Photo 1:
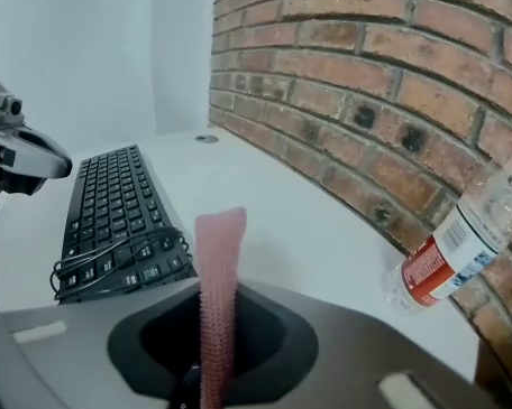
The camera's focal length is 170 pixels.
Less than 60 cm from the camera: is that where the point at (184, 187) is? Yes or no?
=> yes
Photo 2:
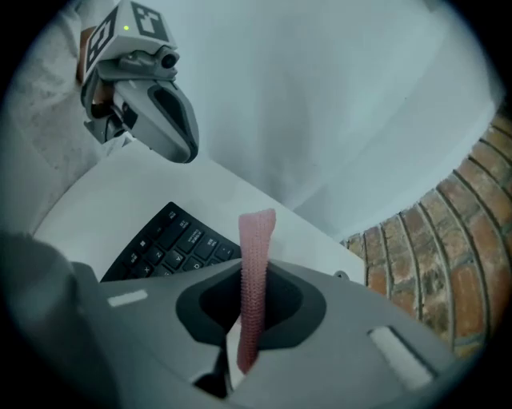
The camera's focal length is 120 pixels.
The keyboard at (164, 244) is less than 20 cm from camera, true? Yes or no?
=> yes
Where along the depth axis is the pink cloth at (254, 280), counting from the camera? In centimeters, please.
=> about 7.5 cm
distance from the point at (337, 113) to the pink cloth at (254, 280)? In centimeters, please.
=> about 30.5 cm
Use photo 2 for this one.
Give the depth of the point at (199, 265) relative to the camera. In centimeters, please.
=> about 10.6 cm
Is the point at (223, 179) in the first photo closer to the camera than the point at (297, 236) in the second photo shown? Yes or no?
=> no
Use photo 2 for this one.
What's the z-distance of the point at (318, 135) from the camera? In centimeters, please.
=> about 23.3 cm
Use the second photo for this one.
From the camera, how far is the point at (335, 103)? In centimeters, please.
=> about 17.7 cm
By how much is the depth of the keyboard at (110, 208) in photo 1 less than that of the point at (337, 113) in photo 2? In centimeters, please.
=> 2.7 cm
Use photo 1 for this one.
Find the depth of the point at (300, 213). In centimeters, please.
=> about 26.4 cm
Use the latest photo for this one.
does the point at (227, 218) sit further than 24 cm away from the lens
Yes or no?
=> no
